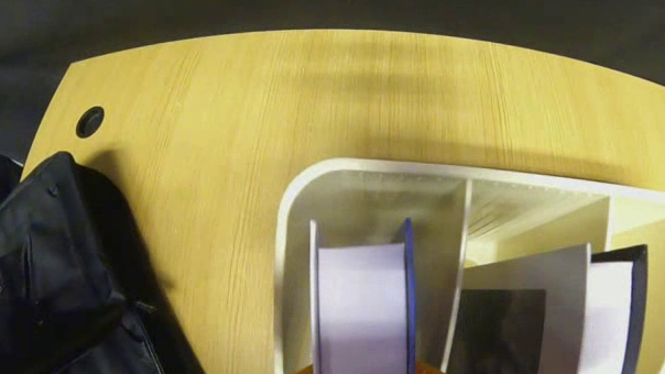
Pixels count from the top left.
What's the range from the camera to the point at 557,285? Roughly 10.7 centimetres from the viewpoint.
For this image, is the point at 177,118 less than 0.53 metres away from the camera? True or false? True
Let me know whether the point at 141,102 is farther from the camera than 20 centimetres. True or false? True
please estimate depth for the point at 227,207 Around 34.8 centimetres.
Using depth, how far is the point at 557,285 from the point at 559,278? Best guess: 0.3 centimetres.
